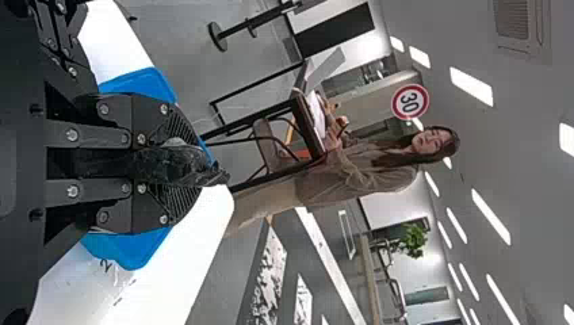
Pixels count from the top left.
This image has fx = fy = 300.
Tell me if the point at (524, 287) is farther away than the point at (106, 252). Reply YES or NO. YES.
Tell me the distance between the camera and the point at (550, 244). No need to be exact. 12 feet.
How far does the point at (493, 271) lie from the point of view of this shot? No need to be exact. 19 feet.
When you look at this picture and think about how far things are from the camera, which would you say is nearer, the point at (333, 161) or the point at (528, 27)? The point at (333, 161).
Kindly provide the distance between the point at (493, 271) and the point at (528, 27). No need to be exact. 16 feet.
